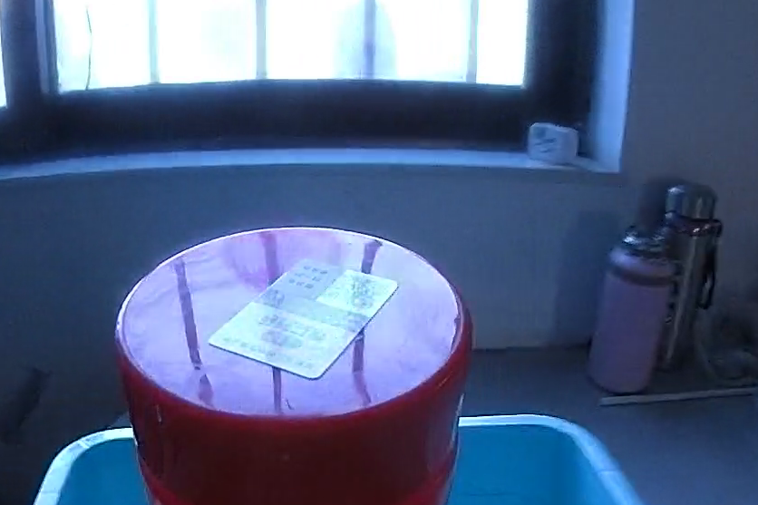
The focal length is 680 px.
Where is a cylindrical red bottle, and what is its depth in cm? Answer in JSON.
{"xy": [296, 411], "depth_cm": 7.4}
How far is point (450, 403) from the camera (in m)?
0.08
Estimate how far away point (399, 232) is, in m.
0.77
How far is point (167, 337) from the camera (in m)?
0.08
